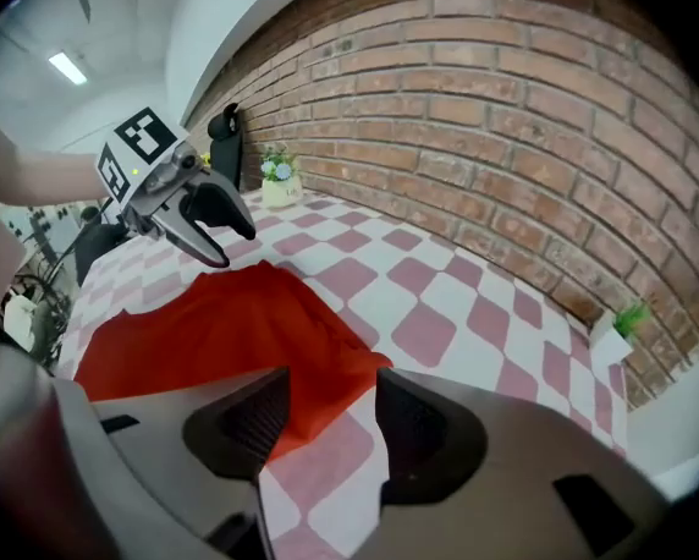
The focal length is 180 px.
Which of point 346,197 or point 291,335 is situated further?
point 346,197

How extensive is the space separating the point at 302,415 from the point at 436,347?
0.164 m

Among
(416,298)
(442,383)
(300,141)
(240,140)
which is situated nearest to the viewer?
(442,383)

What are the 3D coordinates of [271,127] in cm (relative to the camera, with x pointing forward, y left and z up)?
(59.4, 30.7, 63.2)

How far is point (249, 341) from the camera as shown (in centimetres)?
18.6

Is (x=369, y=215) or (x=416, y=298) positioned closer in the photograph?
(x=416, y=298)

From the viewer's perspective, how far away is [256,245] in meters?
0.346

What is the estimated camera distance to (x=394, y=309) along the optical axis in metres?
0.246

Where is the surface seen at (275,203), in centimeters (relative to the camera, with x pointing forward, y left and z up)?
(48.9, 21.3, 22.4)

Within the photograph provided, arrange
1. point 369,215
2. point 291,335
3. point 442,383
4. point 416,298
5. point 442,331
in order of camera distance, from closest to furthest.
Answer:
point 442,383 < point 291,335 < point 442,331 < point 416,298 < point 369,215

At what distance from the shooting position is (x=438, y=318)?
23.8cm

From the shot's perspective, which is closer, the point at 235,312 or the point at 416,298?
the point at 235,312

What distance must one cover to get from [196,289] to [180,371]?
13.3cm

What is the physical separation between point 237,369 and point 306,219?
371 millimetres

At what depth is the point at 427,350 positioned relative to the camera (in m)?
0.204

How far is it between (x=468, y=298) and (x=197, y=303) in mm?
406

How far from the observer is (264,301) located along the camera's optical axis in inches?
8.87

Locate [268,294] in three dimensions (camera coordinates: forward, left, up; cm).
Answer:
(23.5, 10.9, -1.9)

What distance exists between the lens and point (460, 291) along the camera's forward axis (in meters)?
0.279

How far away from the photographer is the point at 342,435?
5.34 inches

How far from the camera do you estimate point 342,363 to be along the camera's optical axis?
177 millimetres

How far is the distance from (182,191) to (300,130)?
1.827 ft

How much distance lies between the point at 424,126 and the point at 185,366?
55.5 centimetres
